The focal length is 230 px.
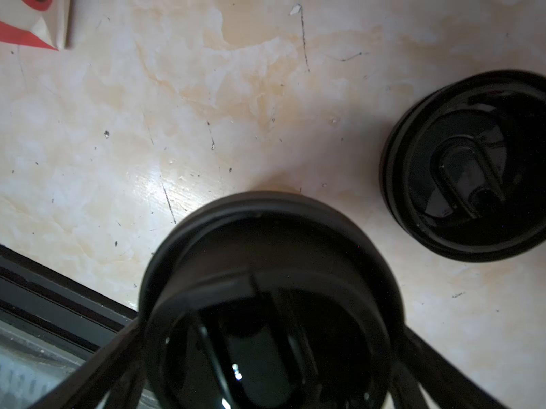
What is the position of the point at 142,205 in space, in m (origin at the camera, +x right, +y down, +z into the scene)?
(-0.097, 0.000, 0.167)

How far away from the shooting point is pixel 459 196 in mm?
138

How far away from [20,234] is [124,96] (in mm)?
139

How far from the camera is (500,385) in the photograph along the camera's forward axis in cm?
19.5

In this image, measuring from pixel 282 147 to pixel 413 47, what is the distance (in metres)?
0.095

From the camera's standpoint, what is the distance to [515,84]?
11.1 centimetres

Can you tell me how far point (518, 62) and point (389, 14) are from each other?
0.081 metres

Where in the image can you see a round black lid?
(263, 283)

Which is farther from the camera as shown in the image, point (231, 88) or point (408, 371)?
point (231, 88)

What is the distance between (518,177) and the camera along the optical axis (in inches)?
5.30

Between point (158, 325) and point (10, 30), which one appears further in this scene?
point (10, 30)

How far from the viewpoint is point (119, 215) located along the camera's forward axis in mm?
170

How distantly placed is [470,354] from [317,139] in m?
0.198

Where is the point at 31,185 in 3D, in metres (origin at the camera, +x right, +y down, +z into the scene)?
(-0.183, -0.014, 0.166)

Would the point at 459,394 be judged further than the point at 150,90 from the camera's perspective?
No

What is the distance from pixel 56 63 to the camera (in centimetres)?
14.4

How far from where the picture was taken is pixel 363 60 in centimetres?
14.0

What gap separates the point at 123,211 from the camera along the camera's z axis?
0.169 meters
